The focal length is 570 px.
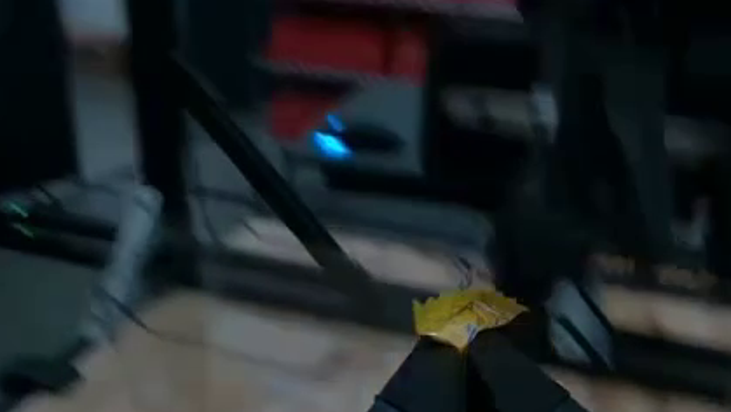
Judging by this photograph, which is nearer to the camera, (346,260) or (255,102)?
(346,260)

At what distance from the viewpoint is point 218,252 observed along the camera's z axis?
637 mm

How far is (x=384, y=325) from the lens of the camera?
548mm

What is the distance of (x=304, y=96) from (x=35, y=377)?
2.366 metres

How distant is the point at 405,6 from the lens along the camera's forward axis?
7.970 feet

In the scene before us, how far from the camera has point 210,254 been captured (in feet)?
2.060

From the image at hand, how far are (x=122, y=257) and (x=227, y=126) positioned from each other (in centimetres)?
15.5

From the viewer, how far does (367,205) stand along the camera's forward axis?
2.812ft

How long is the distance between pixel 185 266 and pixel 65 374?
15.5cm

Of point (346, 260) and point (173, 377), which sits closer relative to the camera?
point (173, 377)

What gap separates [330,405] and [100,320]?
23.5 centimetres

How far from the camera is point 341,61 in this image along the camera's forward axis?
260.6 centimetres

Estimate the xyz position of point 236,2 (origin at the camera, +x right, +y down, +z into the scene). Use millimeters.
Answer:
(-582, -915, 2666)

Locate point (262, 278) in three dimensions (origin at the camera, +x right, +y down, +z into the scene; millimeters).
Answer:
(-107, 77, 595)

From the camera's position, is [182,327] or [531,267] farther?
[182,327]

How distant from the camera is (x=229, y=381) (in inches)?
18.51

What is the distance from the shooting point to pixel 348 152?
0.865m

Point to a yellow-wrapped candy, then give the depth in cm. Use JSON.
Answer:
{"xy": [466, 311], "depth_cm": 9.8}
